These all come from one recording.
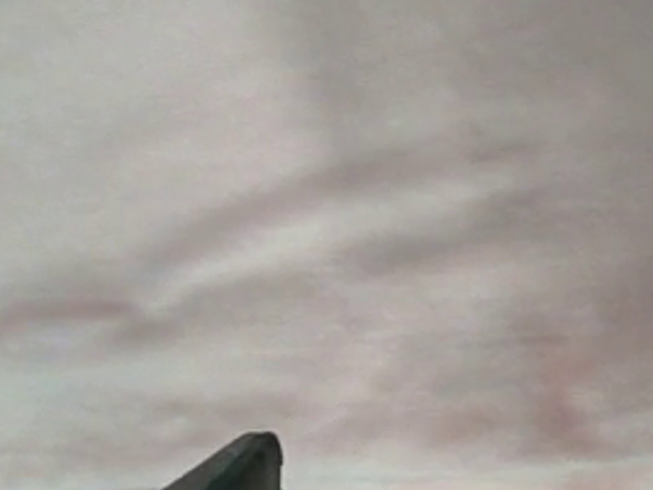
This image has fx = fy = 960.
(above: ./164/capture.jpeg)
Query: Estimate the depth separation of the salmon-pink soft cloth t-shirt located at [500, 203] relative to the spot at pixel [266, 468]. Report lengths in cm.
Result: 3.3 cm.
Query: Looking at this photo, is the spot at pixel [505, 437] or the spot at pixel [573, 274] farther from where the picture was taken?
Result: The spot at pixel [505, 437].
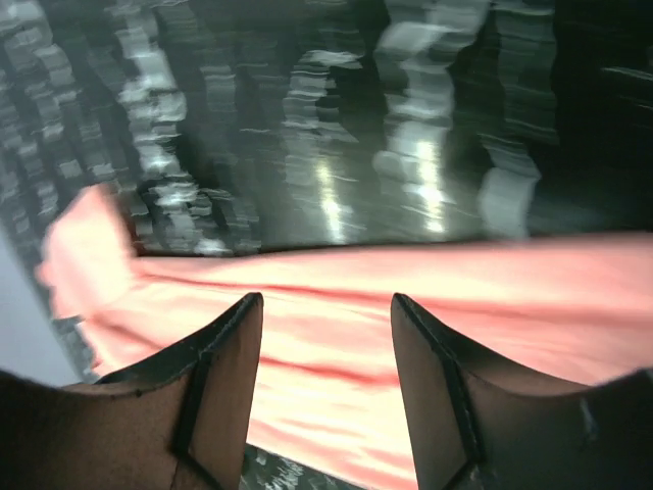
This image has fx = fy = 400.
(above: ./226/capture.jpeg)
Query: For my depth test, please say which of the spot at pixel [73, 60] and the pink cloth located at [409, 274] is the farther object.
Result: The spot at pixel [73, 60].
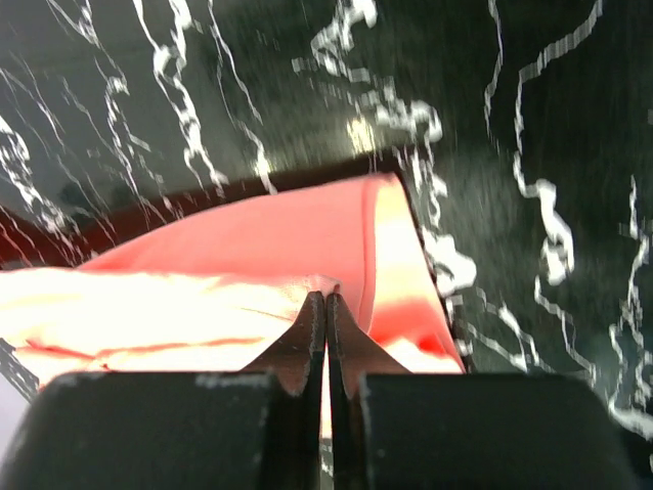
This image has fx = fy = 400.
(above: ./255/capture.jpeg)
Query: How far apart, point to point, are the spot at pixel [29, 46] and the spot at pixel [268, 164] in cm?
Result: 18.2 cm.
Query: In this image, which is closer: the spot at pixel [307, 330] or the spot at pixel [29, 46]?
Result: The spot at pixel [307, 330].
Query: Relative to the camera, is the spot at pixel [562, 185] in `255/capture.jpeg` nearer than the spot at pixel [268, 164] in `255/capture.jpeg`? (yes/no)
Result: Yes.
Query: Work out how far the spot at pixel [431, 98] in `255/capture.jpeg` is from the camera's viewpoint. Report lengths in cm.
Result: 17.6 cm.
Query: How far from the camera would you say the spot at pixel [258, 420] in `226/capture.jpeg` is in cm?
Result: 38.6 cm.
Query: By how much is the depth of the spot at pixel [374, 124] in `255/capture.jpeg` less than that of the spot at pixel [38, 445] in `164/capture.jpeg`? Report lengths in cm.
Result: 7.5 cm.
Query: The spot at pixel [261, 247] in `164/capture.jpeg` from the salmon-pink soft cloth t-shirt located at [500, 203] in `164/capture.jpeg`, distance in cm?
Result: 5.4 cm.
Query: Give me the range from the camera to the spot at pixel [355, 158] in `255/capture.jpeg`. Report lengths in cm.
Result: 20.7 cm.
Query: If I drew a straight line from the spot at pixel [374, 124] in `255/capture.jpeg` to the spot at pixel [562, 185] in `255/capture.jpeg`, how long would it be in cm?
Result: 8.8 cm.
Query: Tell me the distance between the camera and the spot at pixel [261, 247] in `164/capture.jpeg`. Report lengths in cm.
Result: 20.5 cm.
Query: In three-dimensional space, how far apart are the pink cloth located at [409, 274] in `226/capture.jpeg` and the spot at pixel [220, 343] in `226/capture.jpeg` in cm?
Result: 14.1 cm.
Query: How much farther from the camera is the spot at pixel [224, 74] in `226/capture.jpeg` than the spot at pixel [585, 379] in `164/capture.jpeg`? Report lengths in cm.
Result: 5.3 cm.
